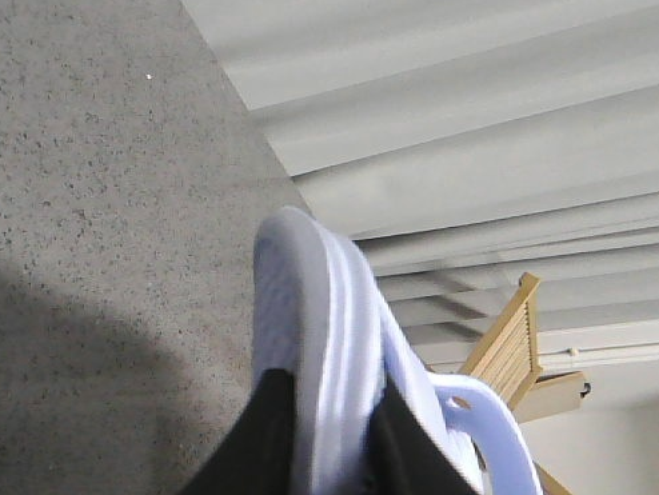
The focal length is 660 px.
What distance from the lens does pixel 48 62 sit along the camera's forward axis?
0.355 metres

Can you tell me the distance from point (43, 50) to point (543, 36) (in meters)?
0.432

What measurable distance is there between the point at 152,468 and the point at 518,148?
530mm

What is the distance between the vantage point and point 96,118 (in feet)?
1.286

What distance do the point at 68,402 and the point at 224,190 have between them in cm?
26.7

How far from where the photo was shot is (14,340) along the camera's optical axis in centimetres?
30.4

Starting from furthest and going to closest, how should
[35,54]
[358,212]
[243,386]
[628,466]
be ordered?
1. [628,466]
2. [358,212]
3. [243,386]
4. [35,54]

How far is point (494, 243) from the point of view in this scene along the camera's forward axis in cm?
94.7

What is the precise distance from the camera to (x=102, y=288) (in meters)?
0.375

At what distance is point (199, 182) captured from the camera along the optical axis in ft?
1.701

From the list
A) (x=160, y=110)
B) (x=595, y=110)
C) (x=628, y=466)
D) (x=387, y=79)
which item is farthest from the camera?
(x=628, y=466)

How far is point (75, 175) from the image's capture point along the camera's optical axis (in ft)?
1.197

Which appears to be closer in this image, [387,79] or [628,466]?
[387,79]

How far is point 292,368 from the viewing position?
108 mm

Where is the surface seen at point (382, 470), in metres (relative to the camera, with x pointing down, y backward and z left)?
(0.029, -0.088, -0.007)

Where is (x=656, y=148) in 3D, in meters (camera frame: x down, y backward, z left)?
(-0.112, -0.750, -0.371)

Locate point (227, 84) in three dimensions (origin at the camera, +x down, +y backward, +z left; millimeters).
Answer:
(-151, -606, 94)

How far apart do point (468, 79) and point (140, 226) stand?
0.370m

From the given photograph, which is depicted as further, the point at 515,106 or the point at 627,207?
the point at 627,207

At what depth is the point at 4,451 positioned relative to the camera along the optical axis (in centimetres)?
29.0

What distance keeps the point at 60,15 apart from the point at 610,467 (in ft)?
5.809

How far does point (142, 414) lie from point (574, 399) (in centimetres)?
146.3

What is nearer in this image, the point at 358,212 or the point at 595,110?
the point at 595,110
